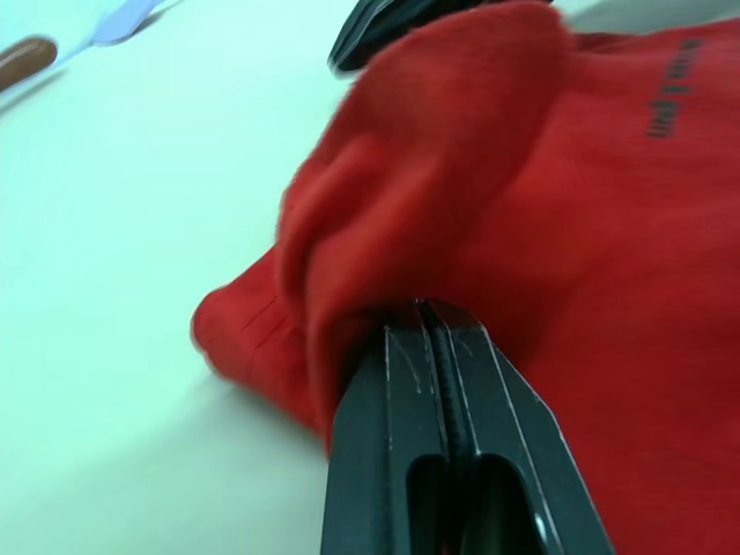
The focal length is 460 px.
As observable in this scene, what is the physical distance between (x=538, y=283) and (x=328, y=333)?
45 millimetres

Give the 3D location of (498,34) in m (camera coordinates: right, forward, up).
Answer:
(0.023, 0.080, 0.043)

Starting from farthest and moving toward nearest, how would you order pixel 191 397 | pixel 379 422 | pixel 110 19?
pixel 110 19 > pixel 191 397 > pixel 379 422

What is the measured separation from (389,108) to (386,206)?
0.02 meters

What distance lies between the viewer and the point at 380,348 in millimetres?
71

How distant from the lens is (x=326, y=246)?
0.271 ft

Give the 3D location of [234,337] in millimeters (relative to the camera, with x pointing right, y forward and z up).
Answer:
(-33, 111, -15)

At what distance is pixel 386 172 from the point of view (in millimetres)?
81

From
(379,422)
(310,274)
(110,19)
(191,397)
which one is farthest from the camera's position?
(110,19)

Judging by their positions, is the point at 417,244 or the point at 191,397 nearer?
the point at 417,244

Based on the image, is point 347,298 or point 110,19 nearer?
point 347,298

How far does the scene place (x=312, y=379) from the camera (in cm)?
8.0

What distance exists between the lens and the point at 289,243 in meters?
0.09

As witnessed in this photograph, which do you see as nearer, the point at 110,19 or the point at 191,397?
the point at 191,397

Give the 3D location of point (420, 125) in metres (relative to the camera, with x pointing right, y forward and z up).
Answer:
(0.008, 0.077, 0.026)

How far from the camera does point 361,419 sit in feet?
0.20

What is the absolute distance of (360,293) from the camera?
75mm

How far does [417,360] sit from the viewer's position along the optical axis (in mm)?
68

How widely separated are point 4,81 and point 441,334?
564 mm

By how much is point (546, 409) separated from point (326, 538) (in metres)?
0.03

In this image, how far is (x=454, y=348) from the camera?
0.07 meters

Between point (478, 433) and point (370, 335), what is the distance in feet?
0.08
